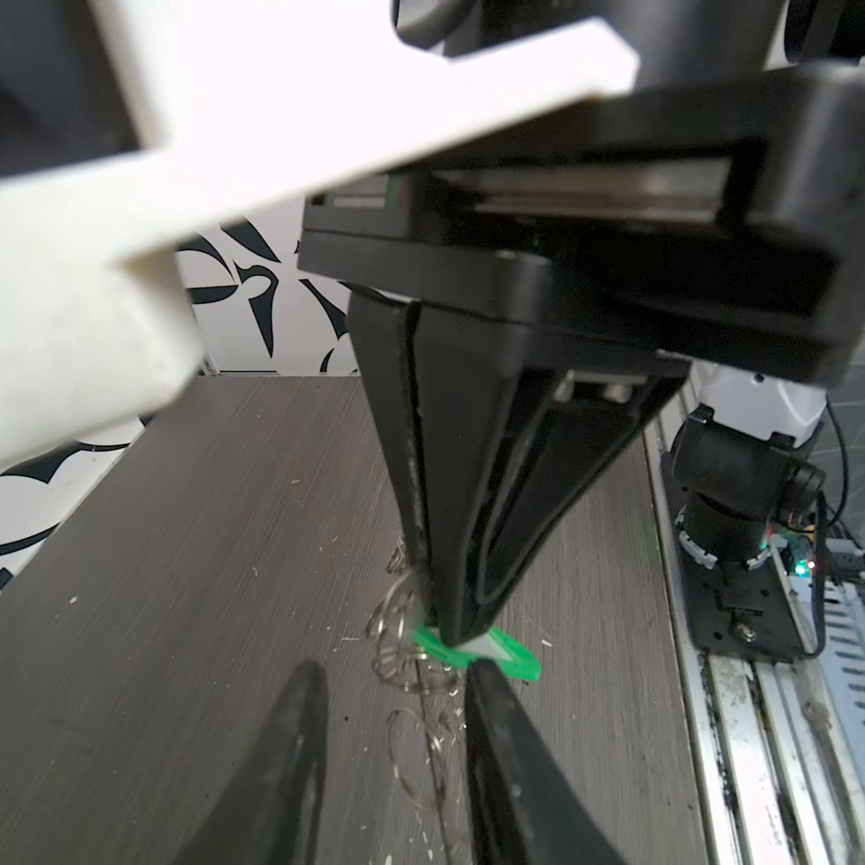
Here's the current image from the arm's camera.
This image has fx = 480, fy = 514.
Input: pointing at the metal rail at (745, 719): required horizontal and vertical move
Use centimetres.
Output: 25.3 cm to the right; 24.8 cm down
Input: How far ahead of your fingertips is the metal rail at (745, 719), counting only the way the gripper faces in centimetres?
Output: 15.0 cm
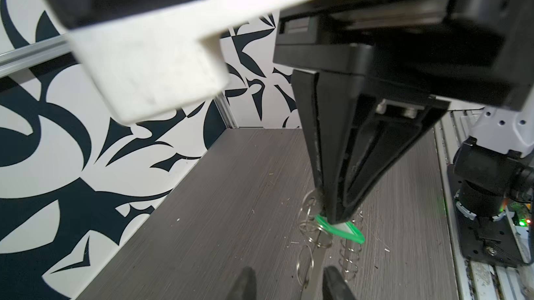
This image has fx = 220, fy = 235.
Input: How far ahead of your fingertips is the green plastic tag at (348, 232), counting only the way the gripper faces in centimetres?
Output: 4.0 cm
